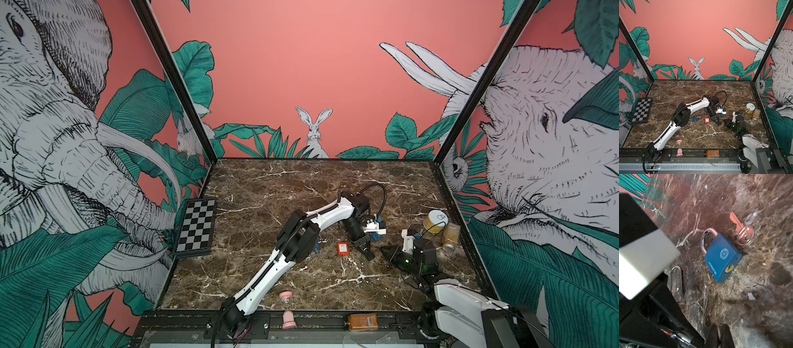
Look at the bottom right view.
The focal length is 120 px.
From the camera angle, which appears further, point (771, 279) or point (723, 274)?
point (723, 274)

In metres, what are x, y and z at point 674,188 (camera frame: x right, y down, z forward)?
(-0.068, -0.151, 0.277)

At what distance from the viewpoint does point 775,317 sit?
0.084 meters

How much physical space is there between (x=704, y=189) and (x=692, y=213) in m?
0.038

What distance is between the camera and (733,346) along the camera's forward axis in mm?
66

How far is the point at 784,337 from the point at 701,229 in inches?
5.93

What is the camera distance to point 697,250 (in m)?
0.180

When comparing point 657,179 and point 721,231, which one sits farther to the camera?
point 657,179

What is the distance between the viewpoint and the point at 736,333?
0.361 ft

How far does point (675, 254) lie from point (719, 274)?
0.176 ft

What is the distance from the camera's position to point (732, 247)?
0.364ft

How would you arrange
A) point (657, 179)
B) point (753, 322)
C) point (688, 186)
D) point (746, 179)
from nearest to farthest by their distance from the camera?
point (753, 322) < point (746, 179) < point (688, 186) < point (657, 179)

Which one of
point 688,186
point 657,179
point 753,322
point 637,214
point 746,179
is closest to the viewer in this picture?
point 637,214

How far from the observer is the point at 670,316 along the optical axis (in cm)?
12.4

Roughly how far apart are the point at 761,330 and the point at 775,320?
15 mm

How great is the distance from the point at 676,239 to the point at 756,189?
171 mm

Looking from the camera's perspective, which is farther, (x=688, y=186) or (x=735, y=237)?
(x=688, y=186)

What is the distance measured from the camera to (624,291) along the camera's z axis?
6.8 cm

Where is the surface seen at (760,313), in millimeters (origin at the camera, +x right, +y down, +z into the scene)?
(46, 41, 94)

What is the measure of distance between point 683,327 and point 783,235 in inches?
4.87

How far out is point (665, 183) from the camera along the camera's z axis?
0.340 meters

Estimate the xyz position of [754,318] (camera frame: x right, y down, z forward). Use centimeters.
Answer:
(4.2, 4.6, 9.8)

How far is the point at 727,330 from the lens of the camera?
0.080 m
